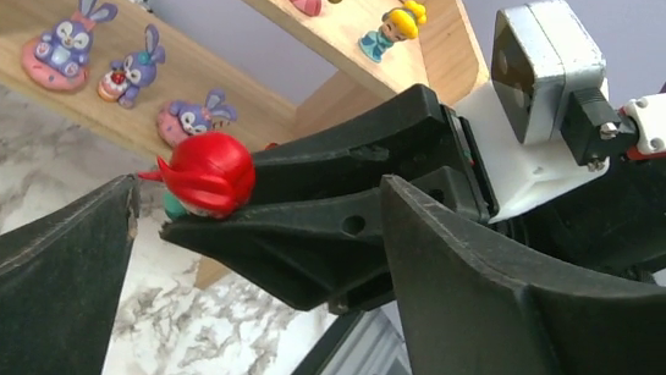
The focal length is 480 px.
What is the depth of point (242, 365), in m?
0.654
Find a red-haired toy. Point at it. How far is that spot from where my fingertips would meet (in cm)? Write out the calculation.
Where the fingertips would meet: pixel (257, 187), depth ≈ 14.9 cm
Red-haired toy: pixel (208, 176), depth ≈ 17.6 cm
Forward = object depth - fingertip depth = 17.6 - 14.9 = 2.7 cm
Right of the fingertips ≈ -1.9 cm
Down from the fingertips ≈ 0.0 cm
Total distance = sqrt(forward^2 + right^2 + down^2) = sqrt(2.7^2 + (-1.9)^2 + 0.0^2) = 3.3 cm
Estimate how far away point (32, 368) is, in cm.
8.7
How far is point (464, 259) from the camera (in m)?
0.083
